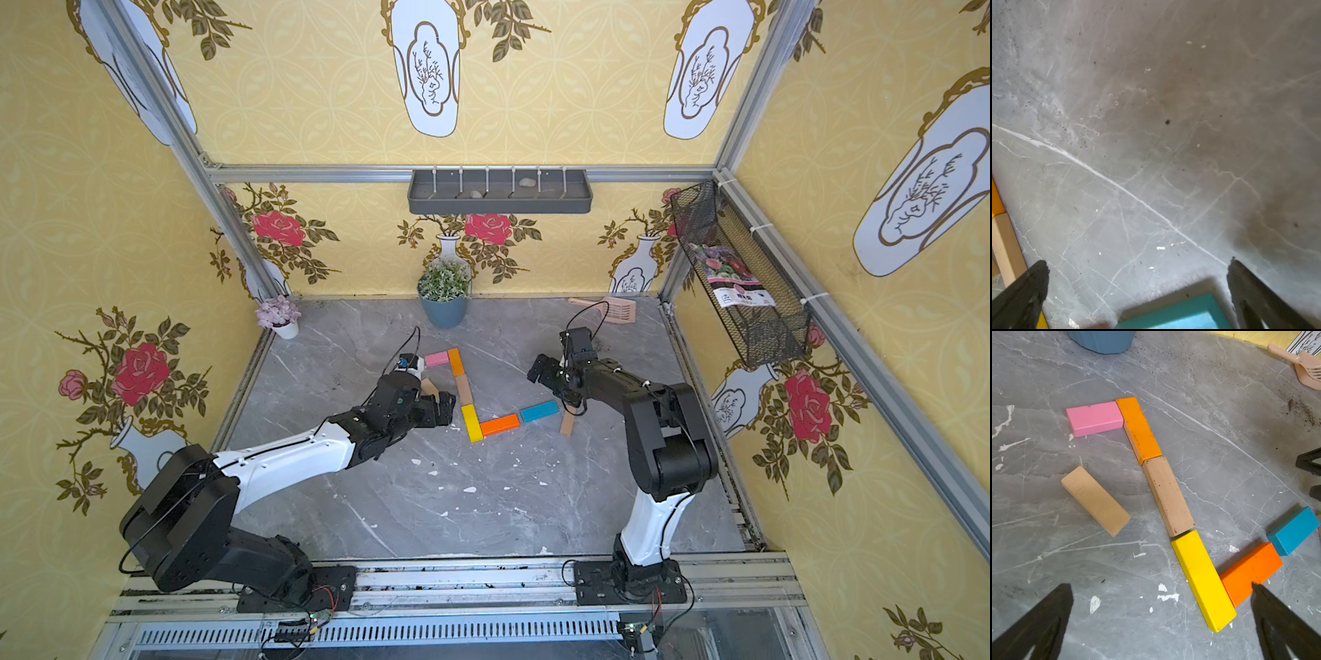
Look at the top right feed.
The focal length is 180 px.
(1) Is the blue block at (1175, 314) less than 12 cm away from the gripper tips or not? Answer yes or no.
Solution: yes
